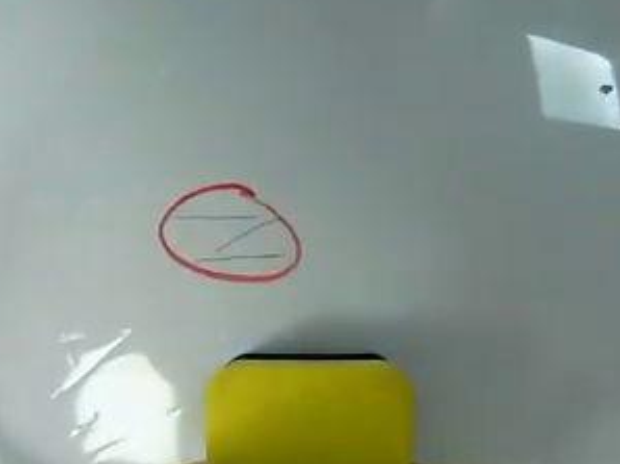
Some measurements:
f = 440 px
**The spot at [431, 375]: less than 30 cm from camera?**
yes

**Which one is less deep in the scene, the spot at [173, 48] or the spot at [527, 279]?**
spot at [527, 279]

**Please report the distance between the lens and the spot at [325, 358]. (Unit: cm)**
10.5

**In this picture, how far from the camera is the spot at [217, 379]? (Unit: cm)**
9.2

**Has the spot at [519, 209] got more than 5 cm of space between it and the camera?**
yes

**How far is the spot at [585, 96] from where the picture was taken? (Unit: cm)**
13.2

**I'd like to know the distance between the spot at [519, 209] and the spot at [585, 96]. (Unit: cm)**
5.6

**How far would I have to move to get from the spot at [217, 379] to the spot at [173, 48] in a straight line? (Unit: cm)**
11.6

